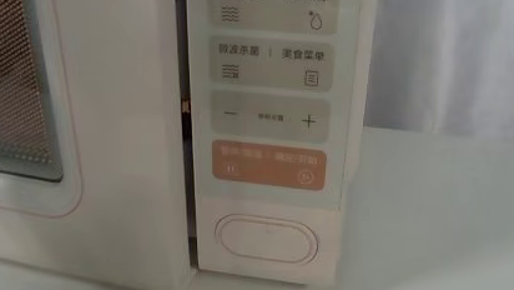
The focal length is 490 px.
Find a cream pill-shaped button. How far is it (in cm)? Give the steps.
Location: (266, 238)
Endpoints: (215, 233), (317, 245)
Size in pixels = sqrt((317 - 215)^2 + (245 - 233)^2) = 103 px
Actual size ≈ 5.7 cm
Depth = focal length * actual size / size in pixels = 490 * 5.7 / 103 = 27.1 cm
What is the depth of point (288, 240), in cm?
27.0
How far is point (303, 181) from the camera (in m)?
0.25
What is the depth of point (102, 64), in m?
0.23
